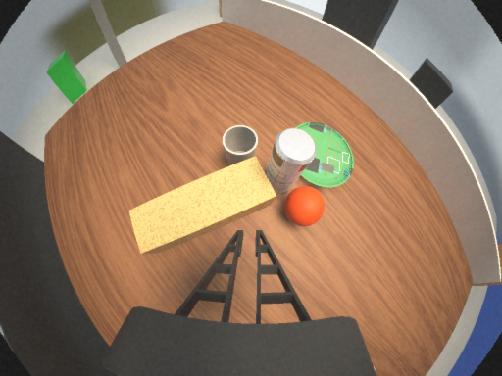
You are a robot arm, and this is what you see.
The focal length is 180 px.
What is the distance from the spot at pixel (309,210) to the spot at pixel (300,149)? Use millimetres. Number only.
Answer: 96
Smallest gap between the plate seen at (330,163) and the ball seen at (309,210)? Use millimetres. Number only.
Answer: 26
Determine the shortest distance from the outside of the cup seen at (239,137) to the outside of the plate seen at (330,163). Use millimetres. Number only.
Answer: 68
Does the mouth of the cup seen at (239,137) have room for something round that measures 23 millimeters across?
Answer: Yep
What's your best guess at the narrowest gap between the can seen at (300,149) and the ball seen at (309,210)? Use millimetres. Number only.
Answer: 6
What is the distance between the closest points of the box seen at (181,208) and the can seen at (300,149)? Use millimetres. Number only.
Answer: 6
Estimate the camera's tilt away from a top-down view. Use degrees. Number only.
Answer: 19
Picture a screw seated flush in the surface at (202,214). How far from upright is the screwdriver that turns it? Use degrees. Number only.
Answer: 0
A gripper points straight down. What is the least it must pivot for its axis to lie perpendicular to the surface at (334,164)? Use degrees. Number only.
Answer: 0
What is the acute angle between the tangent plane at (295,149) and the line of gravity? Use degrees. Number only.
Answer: 90
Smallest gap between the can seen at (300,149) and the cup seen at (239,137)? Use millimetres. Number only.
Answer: 27
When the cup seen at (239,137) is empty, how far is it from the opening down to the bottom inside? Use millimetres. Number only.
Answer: 71
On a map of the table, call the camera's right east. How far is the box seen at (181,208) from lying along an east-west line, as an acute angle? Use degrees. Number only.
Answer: 25
